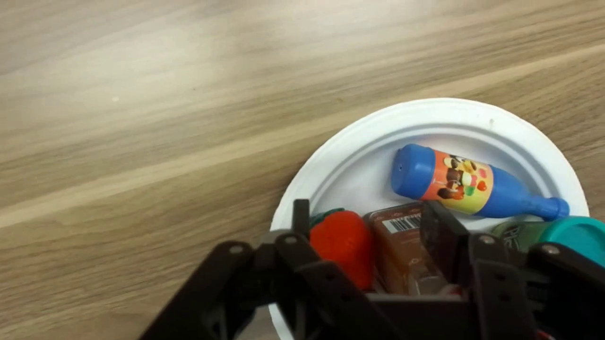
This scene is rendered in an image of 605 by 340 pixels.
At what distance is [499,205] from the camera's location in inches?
8.10

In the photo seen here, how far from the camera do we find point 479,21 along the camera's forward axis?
221mm

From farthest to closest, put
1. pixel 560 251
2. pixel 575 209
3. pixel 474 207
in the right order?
pixel 575 209, pixel 474 207, pixel 560 251

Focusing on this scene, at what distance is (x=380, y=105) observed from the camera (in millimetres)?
225

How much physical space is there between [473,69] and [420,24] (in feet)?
0.151

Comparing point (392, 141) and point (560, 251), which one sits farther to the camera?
point (392, 141)

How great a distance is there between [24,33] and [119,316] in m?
0.185

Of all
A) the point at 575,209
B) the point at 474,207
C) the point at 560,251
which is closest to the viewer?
the point at 560,251

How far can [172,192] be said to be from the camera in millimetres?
223

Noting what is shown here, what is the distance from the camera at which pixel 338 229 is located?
0.663 feet

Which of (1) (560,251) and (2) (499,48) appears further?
(2) (499,48)

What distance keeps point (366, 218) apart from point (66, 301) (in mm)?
206

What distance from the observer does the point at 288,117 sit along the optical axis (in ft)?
0.726

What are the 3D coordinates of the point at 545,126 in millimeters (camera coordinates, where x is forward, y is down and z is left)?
(237, -31, -165)

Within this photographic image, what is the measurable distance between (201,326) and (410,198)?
17.9 centimetres

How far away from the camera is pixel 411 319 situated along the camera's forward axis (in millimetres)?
88

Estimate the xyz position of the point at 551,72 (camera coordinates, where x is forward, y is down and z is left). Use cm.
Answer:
(23.0, -6.6, -16.4)

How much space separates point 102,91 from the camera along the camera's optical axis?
8.25 inches

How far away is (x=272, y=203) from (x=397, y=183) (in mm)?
81

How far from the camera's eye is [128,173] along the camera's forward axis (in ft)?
0.719

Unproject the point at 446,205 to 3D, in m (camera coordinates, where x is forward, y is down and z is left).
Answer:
(0.209, 0.020, -0.086)

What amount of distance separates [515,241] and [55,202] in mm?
283

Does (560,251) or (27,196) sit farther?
(27,196)
